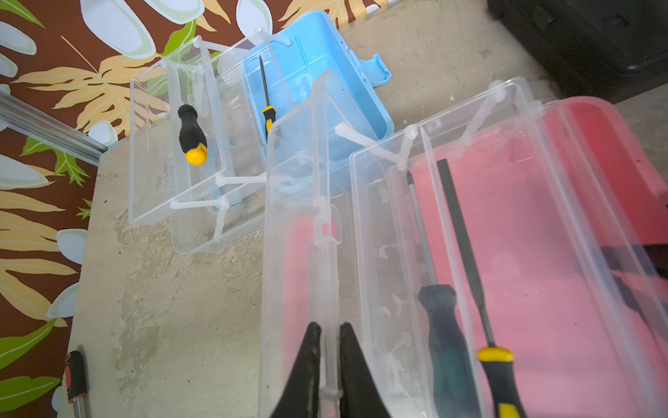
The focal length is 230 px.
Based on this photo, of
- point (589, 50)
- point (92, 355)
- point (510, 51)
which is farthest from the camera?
point (92, 355)

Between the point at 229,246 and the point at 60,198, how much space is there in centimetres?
43.3

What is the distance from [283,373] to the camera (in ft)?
0.386

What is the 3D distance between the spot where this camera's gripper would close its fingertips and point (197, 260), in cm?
35.2

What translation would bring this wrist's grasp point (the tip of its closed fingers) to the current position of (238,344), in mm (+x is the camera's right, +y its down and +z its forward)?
(-124, 123, 217)

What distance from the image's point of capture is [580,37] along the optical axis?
0.262 meters

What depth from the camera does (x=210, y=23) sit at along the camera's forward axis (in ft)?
1.399

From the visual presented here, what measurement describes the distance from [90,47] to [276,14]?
0.330 meters

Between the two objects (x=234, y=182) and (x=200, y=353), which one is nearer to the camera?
(x=234, y=182)

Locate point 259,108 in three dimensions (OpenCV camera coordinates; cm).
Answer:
(-10.5, -13.4, 34.2)

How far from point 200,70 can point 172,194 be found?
188 mm

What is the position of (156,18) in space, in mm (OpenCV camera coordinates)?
(-300, -300, 399)

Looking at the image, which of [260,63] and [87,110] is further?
[87,110]

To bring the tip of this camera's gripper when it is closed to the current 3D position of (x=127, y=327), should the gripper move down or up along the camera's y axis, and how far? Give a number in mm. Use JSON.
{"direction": "down", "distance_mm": 130}

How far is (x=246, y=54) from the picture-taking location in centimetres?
38.0

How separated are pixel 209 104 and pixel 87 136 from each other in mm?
483

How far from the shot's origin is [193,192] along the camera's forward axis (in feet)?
0.814

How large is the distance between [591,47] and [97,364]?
767 millimetres

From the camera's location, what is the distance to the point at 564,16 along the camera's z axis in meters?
0.274

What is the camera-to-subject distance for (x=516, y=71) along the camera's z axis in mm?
335

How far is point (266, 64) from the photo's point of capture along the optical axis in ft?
1.197

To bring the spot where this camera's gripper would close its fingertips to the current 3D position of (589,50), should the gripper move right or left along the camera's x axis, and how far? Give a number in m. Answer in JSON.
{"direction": "right", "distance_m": 0.284}

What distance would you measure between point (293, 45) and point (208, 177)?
0.289m

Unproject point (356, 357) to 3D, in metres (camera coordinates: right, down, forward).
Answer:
(0.008, 0.045, 0.074)

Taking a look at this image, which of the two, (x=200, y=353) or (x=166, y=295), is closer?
(x=200, y=353)

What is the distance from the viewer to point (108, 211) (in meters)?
0.470

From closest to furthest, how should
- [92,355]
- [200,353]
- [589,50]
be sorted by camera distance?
[589,50], [200,353], [92,355]
